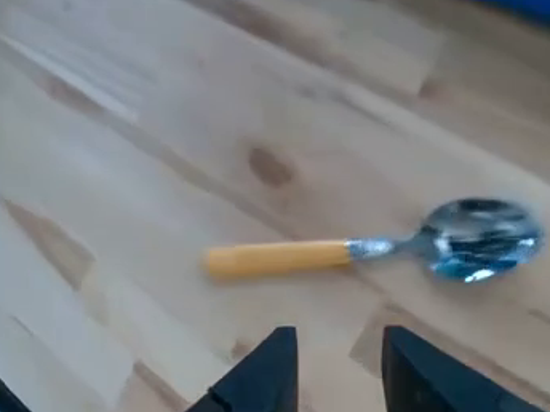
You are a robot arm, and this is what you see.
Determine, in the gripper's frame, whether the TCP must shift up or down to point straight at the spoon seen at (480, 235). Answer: down
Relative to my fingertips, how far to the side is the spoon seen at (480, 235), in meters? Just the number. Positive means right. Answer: +0.081
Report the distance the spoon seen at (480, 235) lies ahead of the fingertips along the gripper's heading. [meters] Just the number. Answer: 0.151
